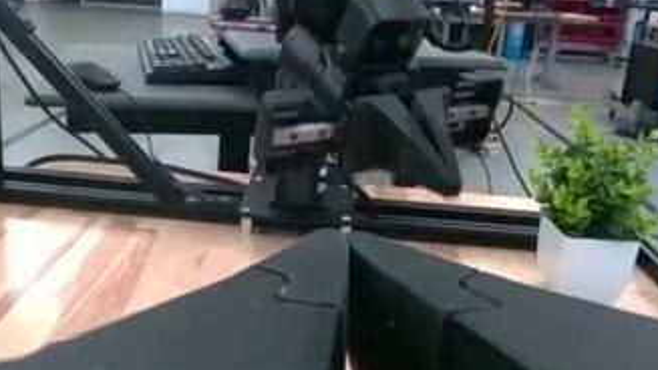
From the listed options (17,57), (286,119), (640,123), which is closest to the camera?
(286,119)

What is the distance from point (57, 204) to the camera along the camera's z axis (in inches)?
28.46

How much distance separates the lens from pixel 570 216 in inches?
22.63

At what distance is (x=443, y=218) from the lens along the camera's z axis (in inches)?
30.05

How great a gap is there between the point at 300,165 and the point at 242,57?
0.433 m

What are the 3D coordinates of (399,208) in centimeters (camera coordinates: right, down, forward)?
(8.0, 2.6, 76.8)

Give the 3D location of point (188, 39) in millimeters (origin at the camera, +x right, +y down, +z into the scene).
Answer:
(-294, -304, 1333)

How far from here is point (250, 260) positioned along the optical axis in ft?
2.115

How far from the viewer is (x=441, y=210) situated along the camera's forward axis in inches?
30.33

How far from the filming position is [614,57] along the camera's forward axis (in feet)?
16.143

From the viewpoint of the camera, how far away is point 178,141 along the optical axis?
3.339 feet

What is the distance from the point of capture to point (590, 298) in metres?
0.604

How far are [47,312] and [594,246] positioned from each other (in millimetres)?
461

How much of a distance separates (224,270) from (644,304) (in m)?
0.387

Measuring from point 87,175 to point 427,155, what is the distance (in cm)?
51.5

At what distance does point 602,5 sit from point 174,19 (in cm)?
307.4

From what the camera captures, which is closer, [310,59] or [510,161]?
[310,59]

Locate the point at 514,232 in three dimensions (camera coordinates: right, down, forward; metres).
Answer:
(0.198, 0.050, 0.727)

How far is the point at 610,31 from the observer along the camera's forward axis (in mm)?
4878

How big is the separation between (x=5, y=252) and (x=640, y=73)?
4636 mm

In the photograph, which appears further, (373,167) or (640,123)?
(640,123)

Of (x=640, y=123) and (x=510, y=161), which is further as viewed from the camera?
(x=640, y=123)

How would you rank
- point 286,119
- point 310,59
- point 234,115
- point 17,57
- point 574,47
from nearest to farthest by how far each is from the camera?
1. point 286,119
2. point 310,59
3. point 17,57
4. point 234,115
5. point 574,47
